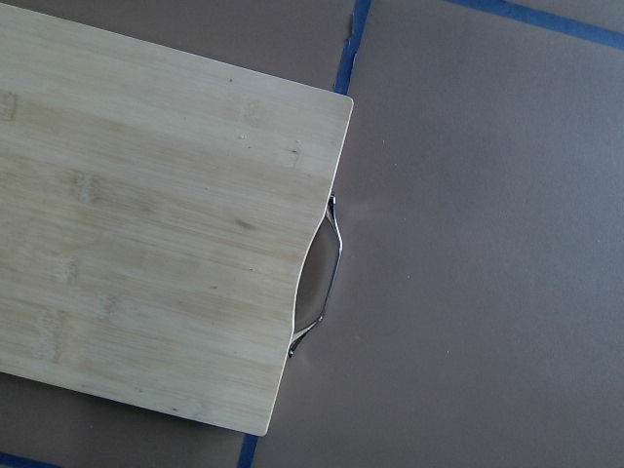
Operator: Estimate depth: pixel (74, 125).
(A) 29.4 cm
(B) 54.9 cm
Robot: A
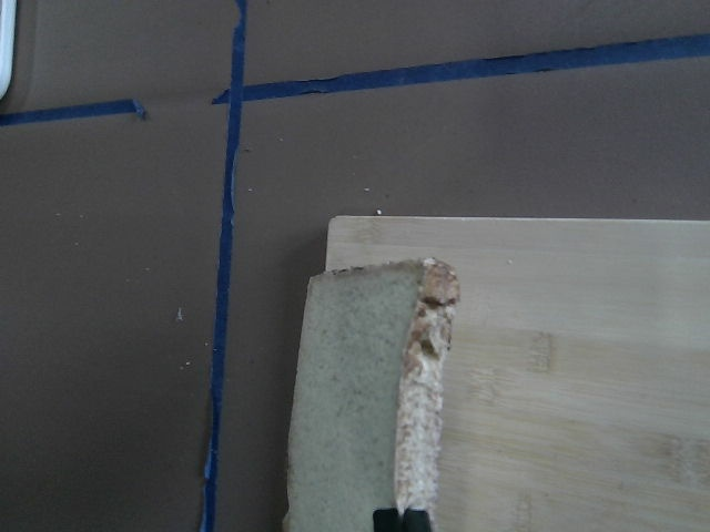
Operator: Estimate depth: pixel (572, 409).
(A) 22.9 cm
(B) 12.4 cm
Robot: A
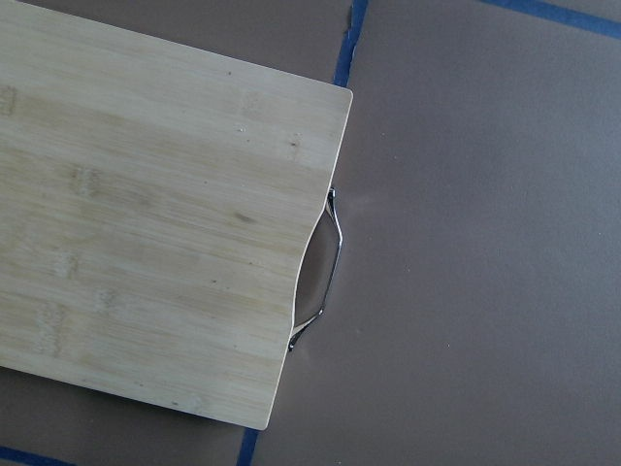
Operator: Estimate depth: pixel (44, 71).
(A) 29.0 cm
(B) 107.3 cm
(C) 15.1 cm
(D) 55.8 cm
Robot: A
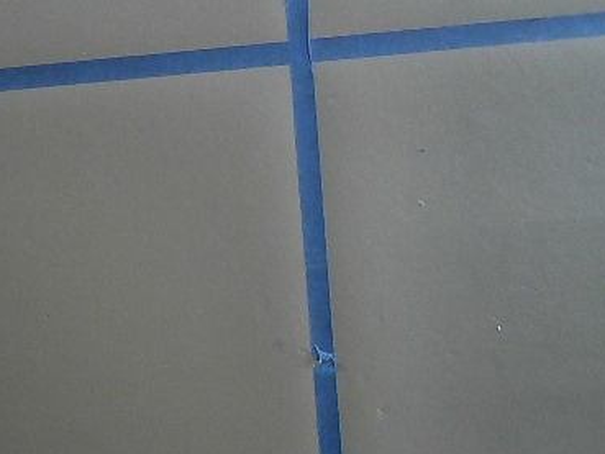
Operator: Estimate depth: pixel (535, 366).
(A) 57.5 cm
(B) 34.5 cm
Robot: B
